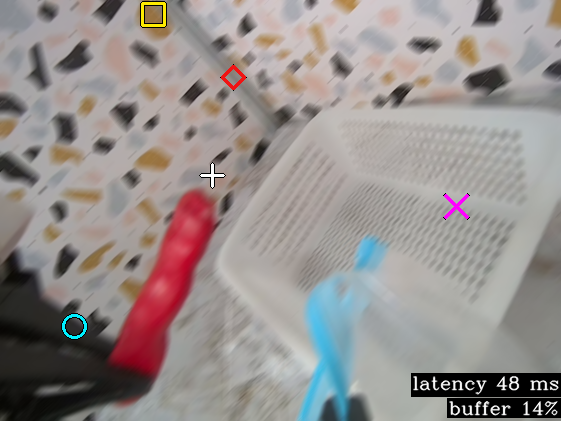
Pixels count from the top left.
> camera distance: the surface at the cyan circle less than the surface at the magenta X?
Yes.
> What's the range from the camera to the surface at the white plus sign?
Depth: 81.9 centimetres.
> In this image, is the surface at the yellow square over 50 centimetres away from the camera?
Yes.
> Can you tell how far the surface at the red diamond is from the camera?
I'd say 79.8 centimetres.
